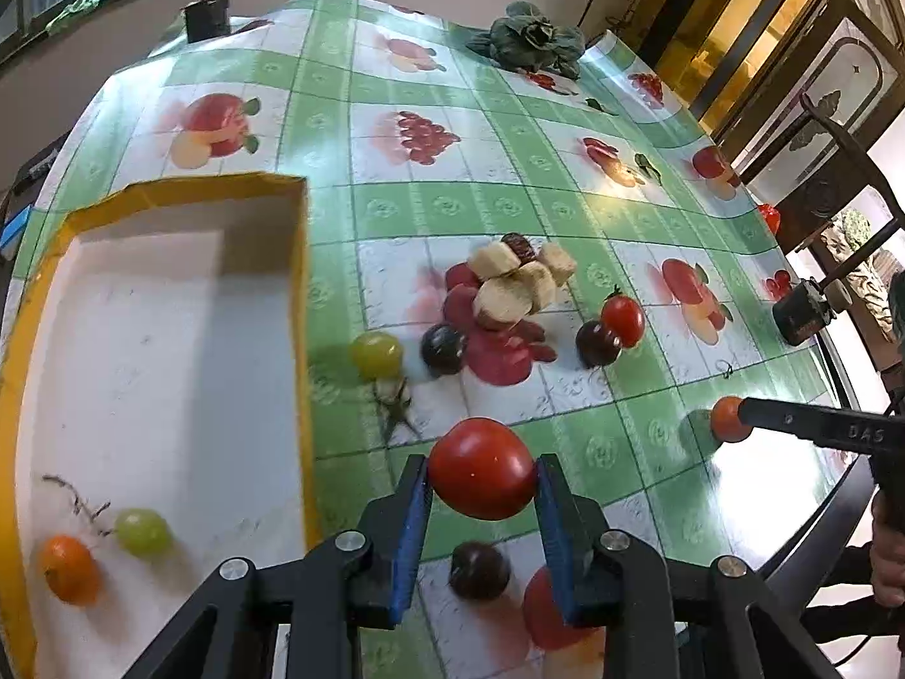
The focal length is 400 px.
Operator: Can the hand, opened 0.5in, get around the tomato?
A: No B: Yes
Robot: A
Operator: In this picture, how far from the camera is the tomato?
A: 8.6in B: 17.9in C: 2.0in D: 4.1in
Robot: D
